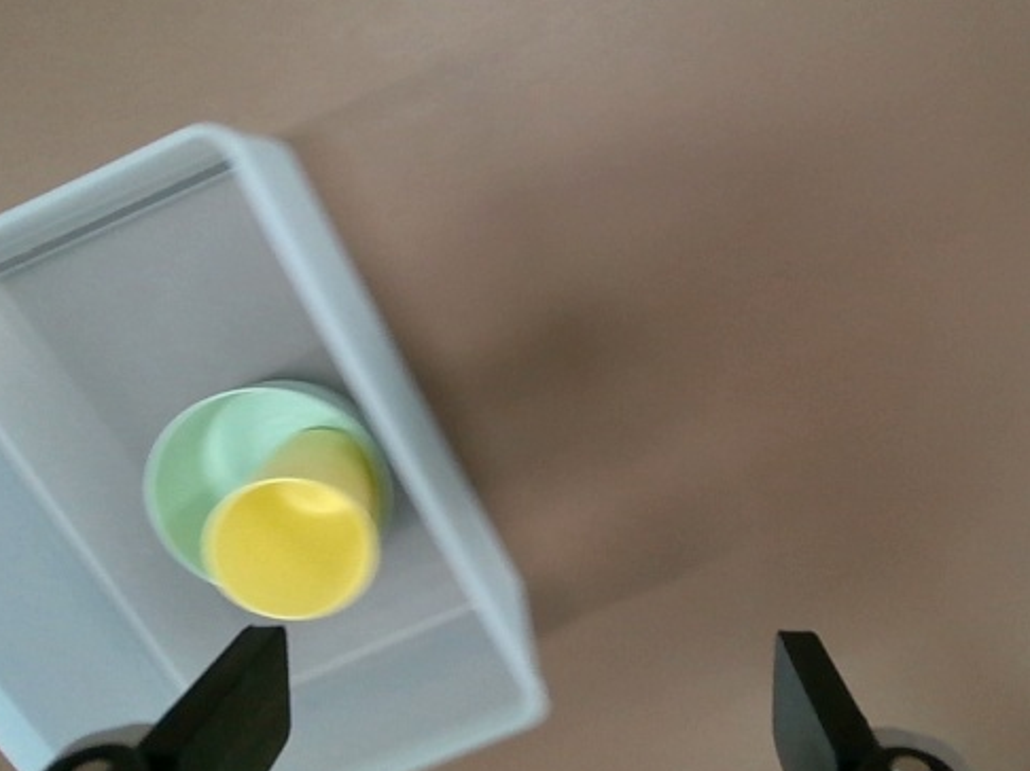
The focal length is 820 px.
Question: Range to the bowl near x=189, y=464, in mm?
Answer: 445 mm.

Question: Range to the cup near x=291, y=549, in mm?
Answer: 407 mm.

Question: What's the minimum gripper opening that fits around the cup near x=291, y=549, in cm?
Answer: 8.6 cm.

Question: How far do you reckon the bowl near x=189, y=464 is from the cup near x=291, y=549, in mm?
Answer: 87 mm.

